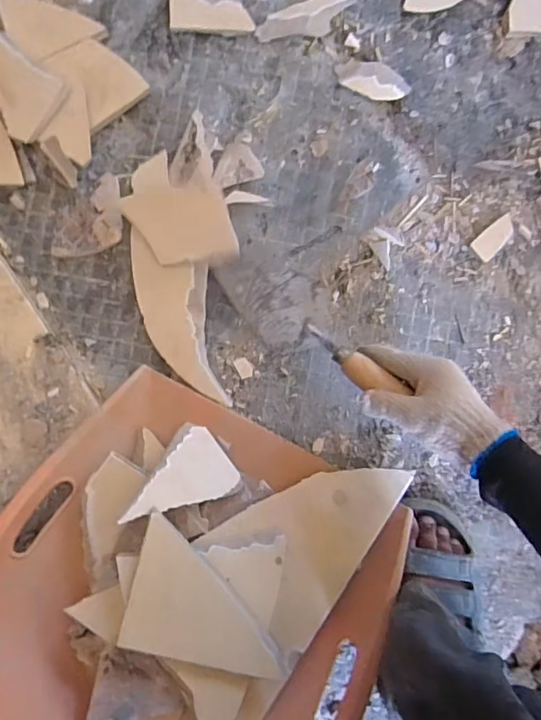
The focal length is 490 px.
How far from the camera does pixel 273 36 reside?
61.9 centimetres

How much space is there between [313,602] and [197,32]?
0.694 meters

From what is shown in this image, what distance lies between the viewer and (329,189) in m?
0.614

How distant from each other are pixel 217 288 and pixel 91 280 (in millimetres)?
157

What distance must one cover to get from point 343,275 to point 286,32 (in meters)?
0.309

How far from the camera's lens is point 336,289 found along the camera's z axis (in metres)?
0.611

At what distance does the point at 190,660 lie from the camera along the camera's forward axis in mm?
486

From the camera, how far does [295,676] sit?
534 millimetres

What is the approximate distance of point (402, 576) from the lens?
544 millimetres

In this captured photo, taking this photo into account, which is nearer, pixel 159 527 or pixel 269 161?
pixel 159 527

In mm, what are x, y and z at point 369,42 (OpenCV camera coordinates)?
(121, -392, 629)

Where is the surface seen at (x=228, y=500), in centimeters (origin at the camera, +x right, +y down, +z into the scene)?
(-4.9, 16.2, 55.6)

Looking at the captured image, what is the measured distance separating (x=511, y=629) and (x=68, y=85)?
848 mm

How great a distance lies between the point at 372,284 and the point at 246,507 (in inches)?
12.17

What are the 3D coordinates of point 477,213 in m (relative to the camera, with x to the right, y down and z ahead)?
(0.251, -0.178, 0.625)

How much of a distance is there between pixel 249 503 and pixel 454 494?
0.838ft

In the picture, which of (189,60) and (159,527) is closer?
(159,527)

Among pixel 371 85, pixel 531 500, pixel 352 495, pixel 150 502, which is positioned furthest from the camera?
pixel 371 85

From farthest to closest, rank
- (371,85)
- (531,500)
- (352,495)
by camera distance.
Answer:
(371,85) > (352,495) > (531,500)

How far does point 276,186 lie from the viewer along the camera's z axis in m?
0.613

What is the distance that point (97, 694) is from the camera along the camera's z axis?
0.474 metres

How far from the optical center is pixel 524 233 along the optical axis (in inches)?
24.81

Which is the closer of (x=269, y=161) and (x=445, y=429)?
(x=445, y=429)
